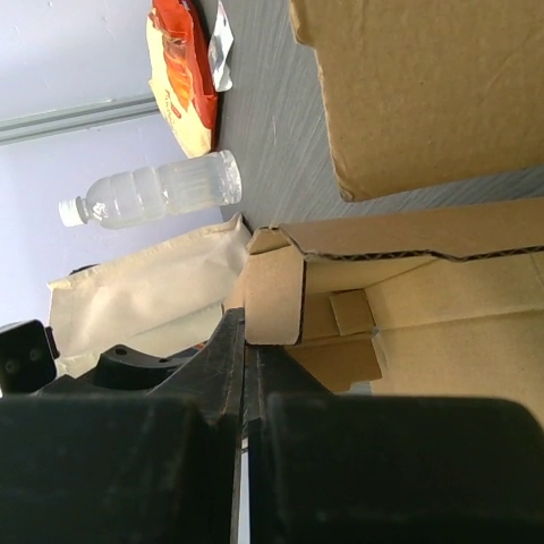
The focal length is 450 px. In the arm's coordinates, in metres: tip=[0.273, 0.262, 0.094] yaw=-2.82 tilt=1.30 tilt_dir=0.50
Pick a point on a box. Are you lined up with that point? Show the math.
Box: at (443, 91)
Where the gripper would land if lowered straight down: (444, 274)
Gap right in the picture ≈ 0.000 m
Gap up in the picture ≈ 0.085 m
Picture right, in the arm's axes = (cos(yaw), sin(yaw)) = (cos(-2.82), sin(-2.82)) = (-0.949, -0.316)
Picture up, in the arm's axes = (-sin(yaw), cos(yaw)) = (0.316, -0.949)
Move = gap right · picture right + gap up · picture up = 0.000 · (-0.949, -0.316) + 0.085 · (0.316, -0.949) = (0.027, -0.081) m
Target = tip + move = (0.273, 0.262) + (0.027, -0.081) = (0.300, 0.181) m
Length of the move = √(0.027² + (-0.081)²) = 0.085 m
Lined up (within 0.02 m)? 0.085 ≥ 0.02, so no
